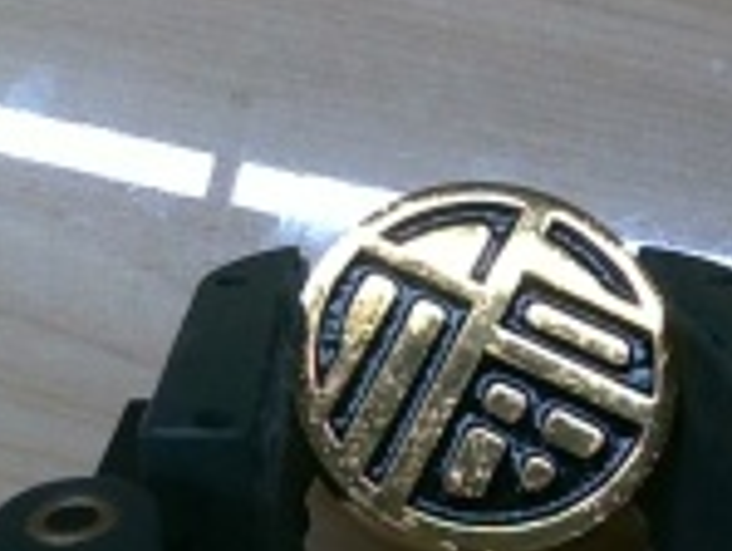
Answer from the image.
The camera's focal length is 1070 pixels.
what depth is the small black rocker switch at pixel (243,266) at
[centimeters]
I don't see the small black rocker switch anywhere in the frame.
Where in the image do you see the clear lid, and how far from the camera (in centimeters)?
I don't see any clear lid in this image.
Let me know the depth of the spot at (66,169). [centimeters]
about 13.1cm
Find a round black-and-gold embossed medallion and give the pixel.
(483,371)
